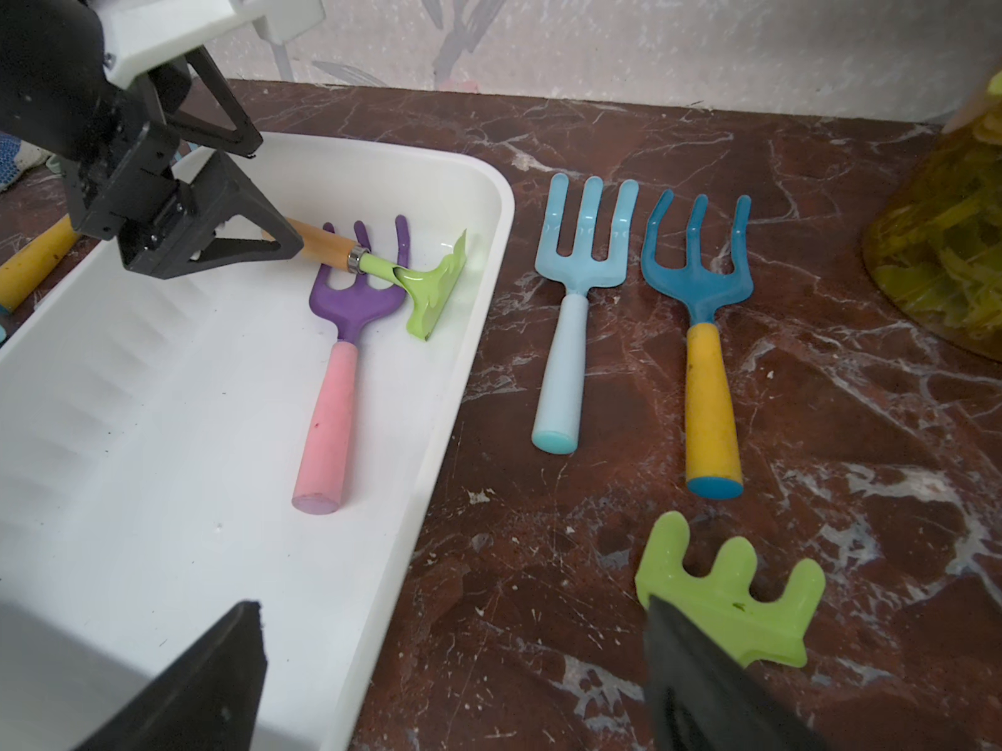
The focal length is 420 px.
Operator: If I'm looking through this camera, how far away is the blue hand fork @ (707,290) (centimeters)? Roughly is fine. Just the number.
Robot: 29
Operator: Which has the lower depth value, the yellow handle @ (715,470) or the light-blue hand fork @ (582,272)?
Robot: yellow handle
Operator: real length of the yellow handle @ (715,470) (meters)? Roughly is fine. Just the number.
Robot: 0.10
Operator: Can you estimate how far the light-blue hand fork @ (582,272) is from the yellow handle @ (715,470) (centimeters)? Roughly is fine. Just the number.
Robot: 15
